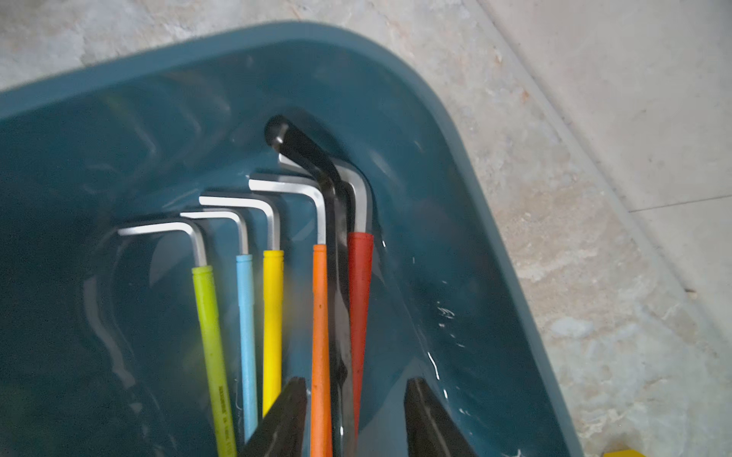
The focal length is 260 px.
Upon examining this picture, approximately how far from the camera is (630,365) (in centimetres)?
18.3

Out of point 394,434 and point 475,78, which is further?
point 475,78

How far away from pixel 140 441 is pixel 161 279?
6.9cm

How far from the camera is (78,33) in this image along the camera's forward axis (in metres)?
0.122

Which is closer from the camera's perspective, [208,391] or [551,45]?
[208,391]

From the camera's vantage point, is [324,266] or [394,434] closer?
[324,266]

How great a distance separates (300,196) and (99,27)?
0.122 meters

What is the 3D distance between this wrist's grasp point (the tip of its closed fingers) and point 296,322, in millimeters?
48

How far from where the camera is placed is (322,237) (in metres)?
0.116

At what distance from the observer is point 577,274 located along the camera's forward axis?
0.577 ft

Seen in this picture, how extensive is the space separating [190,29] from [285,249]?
0.383 ft

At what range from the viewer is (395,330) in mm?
139

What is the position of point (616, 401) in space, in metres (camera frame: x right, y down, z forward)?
(0.181, 0.106, 0.178)

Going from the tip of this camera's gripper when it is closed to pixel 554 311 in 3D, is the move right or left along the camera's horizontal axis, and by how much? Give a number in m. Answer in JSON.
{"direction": "right", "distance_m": 0.130}

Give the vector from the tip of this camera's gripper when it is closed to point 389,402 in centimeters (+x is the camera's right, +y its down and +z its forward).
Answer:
(1.7, 3.1, 4.2)

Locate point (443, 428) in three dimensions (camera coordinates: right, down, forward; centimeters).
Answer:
(2.3, 4.7, 6.8)

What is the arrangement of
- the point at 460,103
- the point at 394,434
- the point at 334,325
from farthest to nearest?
the point at 460,103
the point at 394,434
the point at 334,325

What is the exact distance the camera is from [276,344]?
0.124 metres

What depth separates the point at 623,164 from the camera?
179 mm

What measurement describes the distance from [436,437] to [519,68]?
20.4 centimetres

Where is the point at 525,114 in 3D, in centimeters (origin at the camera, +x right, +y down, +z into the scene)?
(11.2, -7.7, 17.1)

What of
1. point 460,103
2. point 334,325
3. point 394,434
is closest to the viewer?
point 334,325

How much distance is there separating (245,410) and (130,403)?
0.161 ft

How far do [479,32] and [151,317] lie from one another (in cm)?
23.9

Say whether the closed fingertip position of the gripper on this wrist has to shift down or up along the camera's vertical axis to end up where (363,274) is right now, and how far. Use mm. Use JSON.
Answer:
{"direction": "up", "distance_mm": 35}

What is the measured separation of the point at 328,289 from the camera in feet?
0.370

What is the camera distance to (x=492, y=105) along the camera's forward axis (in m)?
0.165
